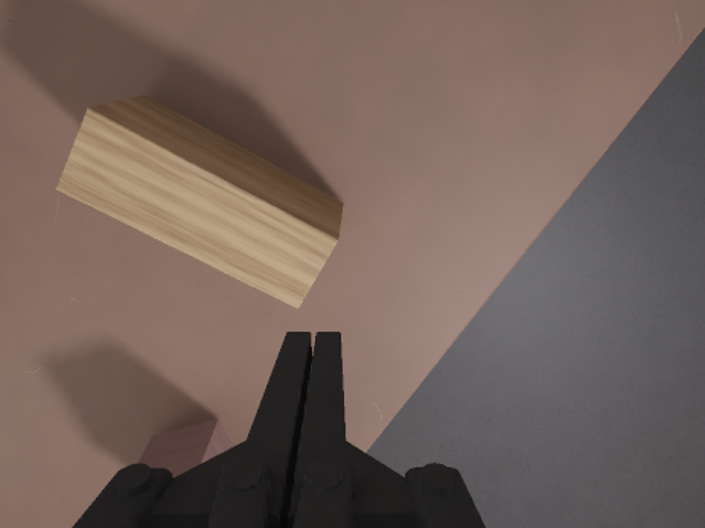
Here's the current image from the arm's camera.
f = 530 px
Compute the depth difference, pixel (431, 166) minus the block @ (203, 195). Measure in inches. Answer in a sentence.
Pixel (431, 166) sits deeper in the scene than the block @ (203, 195), by 2.0 in.
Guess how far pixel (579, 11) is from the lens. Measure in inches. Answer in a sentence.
Relative to the camera, pixel (579, 11) sits at a depth of 9.6 in.
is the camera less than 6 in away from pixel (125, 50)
No.
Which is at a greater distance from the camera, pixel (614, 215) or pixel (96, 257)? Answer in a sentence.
Of pixel (614, 215) and pixel (96, 257), the more distant from the viewpoint is pixel (614, 215).
